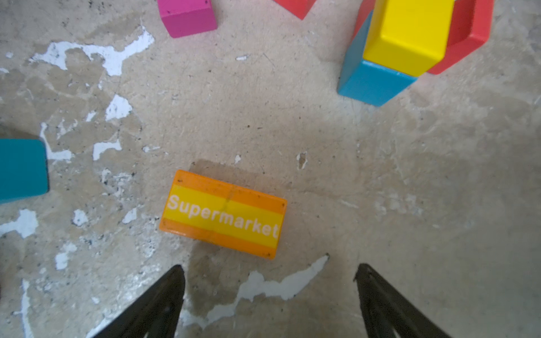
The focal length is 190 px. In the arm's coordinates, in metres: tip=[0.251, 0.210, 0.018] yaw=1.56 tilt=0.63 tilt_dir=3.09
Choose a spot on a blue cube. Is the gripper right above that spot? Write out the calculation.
Blue cube: at (370, 83)
Going straight down, the gripper lands at: (267, 269)
Offset right in the picture ≈ 0.055 m
Offset up in the picture ≈ 0.093 m
Picture right, in the arm's axes = (cos(yaw), sin(yaw)) = (cos(1.56), sin(1.56)) = (0.011, 1.000)
Picture up, in the arm's axes = (-sin(yaw), cos(yaw)) = (-1.000, 0.011)
Move = offset right × picture right + offset up × picture up = 0.055 × (0.011, 1.000) + 0.093 × (-1.000, 0.011) = (-0.092, 0.056) m
Goal = tip + move = (0.251, 0.210) + (-0.092, 0.056) = (0.159, 0.266) m
Distance to move = √((-0.092)² + 0.056²) = 0.108 m
Lined up (within 0.02 m)? 0.108 ≥ 0.02, so no
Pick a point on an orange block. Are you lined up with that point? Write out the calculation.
Orange block: at (218, 213)
Going straight down, the gripper lands at: (267, 269)
Offset right in the picture ≈ -0.024 m
Offset up in the picture ≈ 0.029 m
Picture right, in the arm's axes = (cos(yaw), sin(yaw)) = (cos(1.56), sin(1.56)) = (0.011, 1.000)
Picture up, in the arm's axes = (-sin(yaw), cos(yaw)) = (-1.000, 0.011)
Move = offset right × picture right + offset up × picture up = -0.024 × (0.011, 1.000) + 0.029 × (-1.000, 0.011) = (-0.029, -0.024) m
Goal = tip + move = (0.251, 0.210) + (-0.029, -0.024) = (0.222, 0.186) m
Distance to move = √((-0.029)² + (-0.024)²) = 0.038 m
Lined up (within 0.02 m)? 0.038 ≥ 0.02, so no
